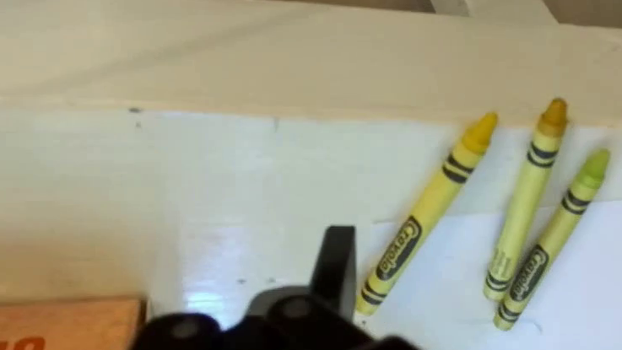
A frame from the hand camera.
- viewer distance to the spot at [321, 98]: 17.0 centimeters
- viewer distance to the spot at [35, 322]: 20.1 centimeters
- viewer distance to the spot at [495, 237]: 20.9 centimeters
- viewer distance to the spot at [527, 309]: 24.2 centimeters
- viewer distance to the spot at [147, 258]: 20.1 centimeters
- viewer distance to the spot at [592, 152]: 18.5 centimeters
